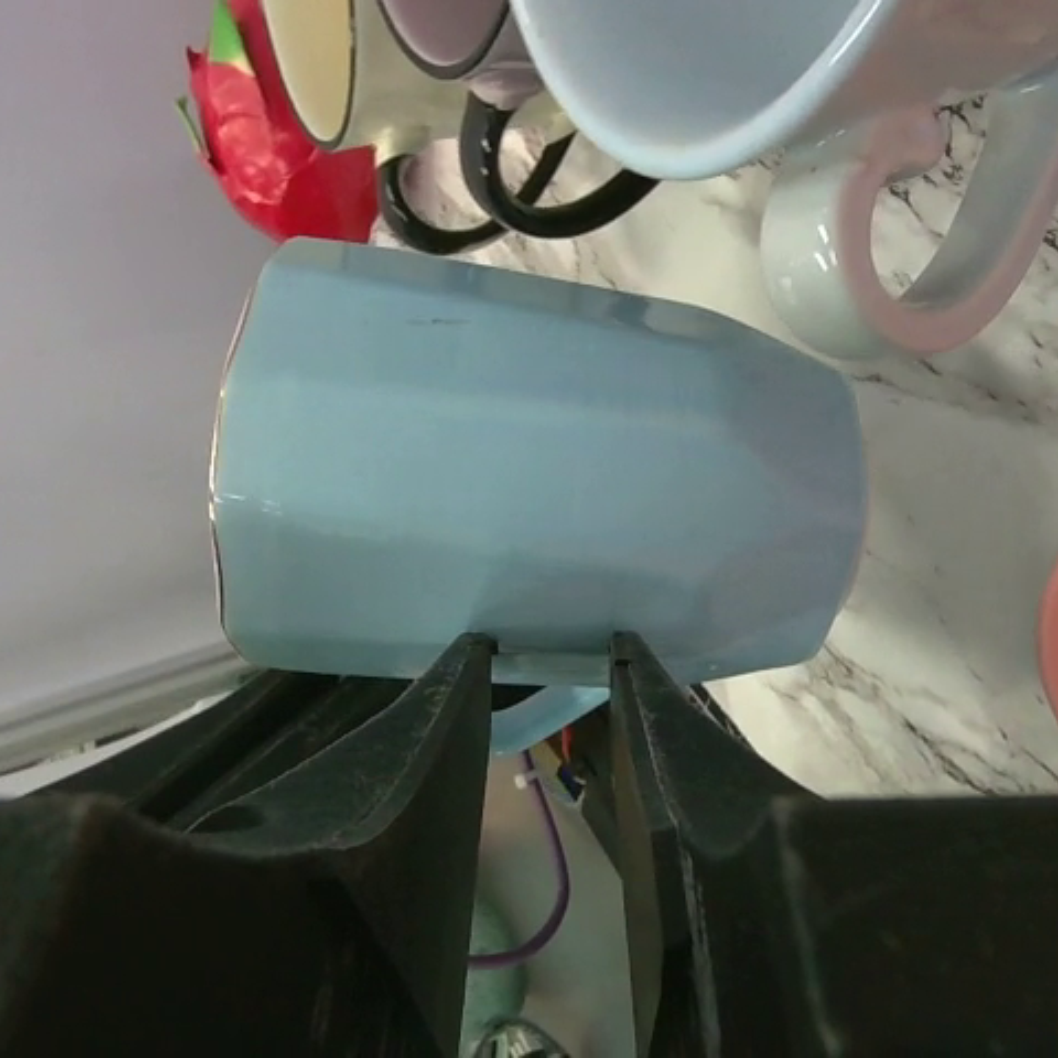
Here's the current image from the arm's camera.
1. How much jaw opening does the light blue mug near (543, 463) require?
Around 0.073 m.
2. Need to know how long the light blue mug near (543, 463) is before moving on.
Around 0.106 m.
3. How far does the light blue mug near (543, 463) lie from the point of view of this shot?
Around 0.137 m.
